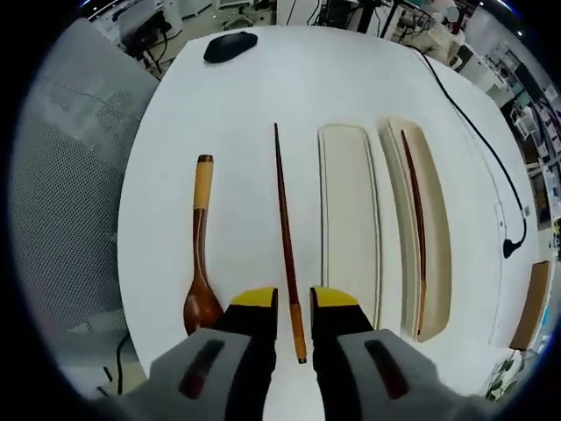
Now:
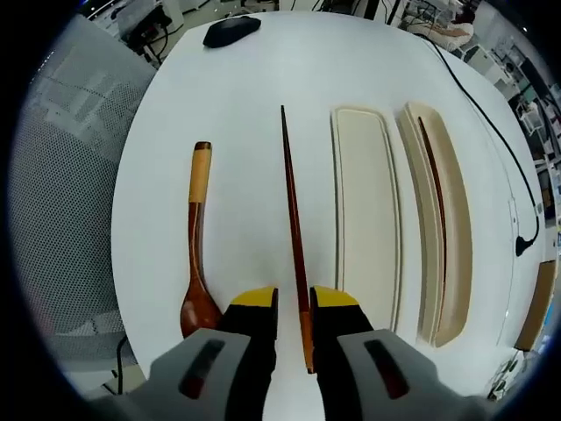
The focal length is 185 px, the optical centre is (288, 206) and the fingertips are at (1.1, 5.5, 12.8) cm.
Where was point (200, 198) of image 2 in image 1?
[203, 205]
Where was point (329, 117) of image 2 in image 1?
[316, 134]
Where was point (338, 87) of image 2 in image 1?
[326, 104]
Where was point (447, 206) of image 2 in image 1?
[426, 214]
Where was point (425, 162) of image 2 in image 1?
[403, 174]
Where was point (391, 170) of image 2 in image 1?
[372, 182]
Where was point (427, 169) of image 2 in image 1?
[405, 181]
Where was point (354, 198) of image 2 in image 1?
[338, 208]
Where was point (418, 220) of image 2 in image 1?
[398, 228]
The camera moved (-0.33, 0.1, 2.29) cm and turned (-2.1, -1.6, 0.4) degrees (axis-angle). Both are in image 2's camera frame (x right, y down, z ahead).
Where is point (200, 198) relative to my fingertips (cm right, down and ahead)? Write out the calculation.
In image 1: (203, 205)
Lens distortion: small
Corrected for the turn = (203, 205) rotated by (2.1, 1.6, -0.4) degrees = (209, 199)
Shift in x = 209 - 200 = 9 px, too small to triangulate
Depth by eye ≈ 13.4 cm
Right of the camera ≈ -6.9 cm
Down from the camera ≈ -0.6 cm
Offset = (right, down, depth) - fingertips = (-6.9, -0.6, 13.4) - (1.1, 5.5, 12.8) = (-8.0, -6.1, 0.6) cm
Between the fingers? no
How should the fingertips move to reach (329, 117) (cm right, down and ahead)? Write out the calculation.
In image 1: (316, 134)
Lens distortion: too large to triangulate
Depth by eye ≈ 15.9 cm
Right of the camera ≈ 3.9 cm
Down from the camera ≈ -8.5 cm
Offset = (right, down, depth) - fingertips = (3.9, -8.5, 15.9) - (1.1, 5.5, 12.8) = (2.8, -14.0, 3.1) cm
Between the fingers? no
